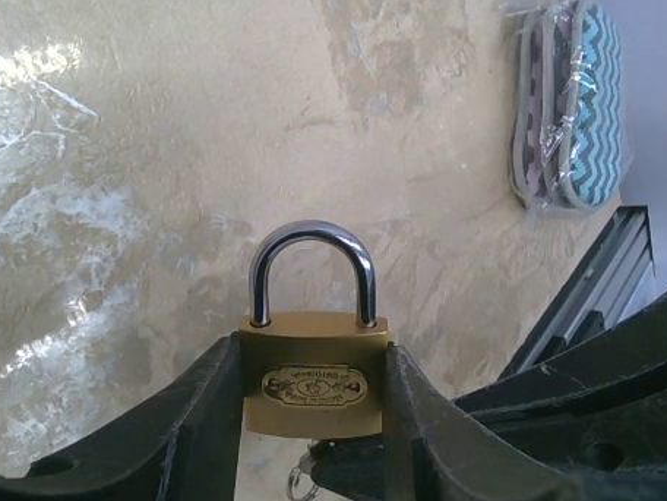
Input: Pixel (97, 446) — depth?
Output: approx. 8.2 centimeters
Input: Which is more close to camera, pixel (198, 84) or pixel (474, 334)?
Output: pixel (198, 84)
Input: Find the distance between pixel (47, 147) and the camera.
Output: approx. 18.9 centimeters
Input: Which would the camera see as farther away: pixel (359, 95) or pixel (261, 500)?
Output: pixel (359, 95)
Input: In three-dimensional space, how far apart are pixel (359, 95) and pixel (47, 147)?
Output: approx. 16.2 centimeters
Input: From this vantage point, how far off is pixel (160, 232)?
Output: approx. 22.0 centimeters
